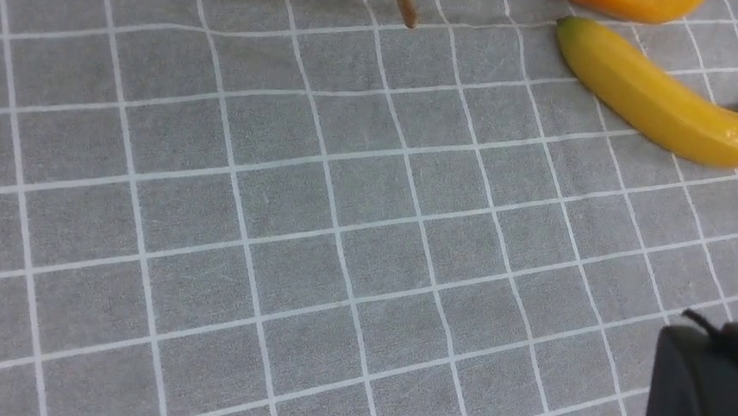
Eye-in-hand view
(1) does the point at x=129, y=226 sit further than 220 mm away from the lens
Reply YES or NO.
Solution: YES.
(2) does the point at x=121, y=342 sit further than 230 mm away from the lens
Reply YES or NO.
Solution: YES.
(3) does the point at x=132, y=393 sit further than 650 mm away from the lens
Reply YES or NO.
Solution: NO.
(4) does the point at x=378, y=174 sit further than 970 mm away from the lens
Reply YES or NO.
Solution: NO.
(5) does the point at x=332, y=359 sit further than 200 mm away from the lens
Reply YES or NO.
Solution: YES.
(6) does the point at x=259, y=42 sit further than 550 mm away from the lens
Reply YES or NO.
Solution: NO.
